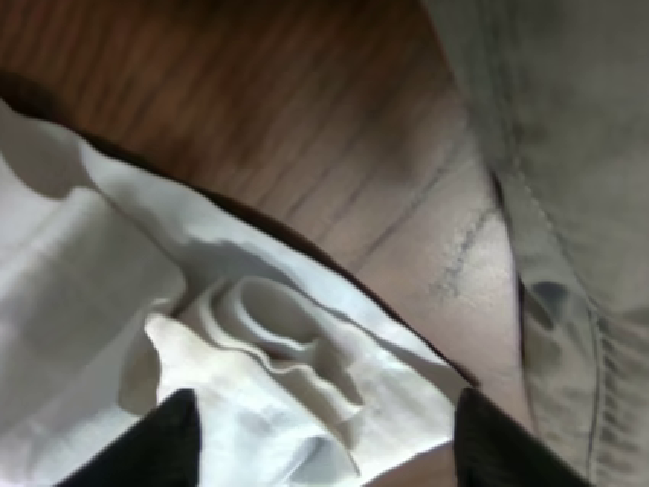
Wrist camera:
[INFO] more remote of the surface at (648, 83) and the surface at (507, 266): the surface at (507, 266)
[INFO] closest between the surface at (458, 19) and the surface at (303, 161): the surface at (458, 19)
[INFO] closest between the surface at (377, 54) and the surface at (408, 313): the surface at (377, 54)
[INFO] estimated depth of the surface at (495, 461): 72 mm
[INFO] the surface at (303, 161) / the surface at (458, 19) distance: 50 mm
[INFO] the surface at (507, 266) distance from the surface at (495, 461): 68 mm
